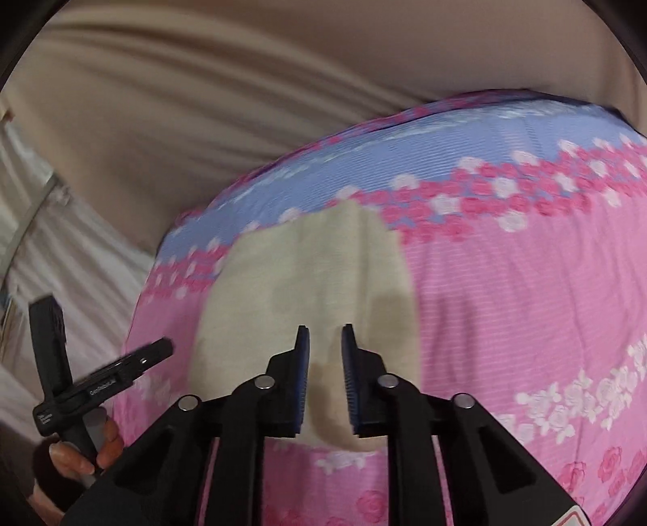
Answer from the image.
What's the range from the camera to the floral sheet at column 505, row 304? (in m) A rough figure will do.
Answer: about 0.19 metres
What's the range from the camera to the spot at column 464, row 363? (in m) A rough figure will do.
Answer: about 0.19 metres
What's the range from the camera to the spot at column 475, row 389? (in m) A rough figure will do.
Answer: about 0.17 metres
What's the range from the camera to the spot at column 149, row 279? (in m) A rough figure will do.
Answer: about 0.60 metres
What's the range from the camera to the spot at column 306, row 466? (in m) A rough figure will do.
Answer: about 0.20 metres
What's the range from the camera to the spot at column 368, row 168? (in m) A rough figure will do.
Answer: about 0.38 metres
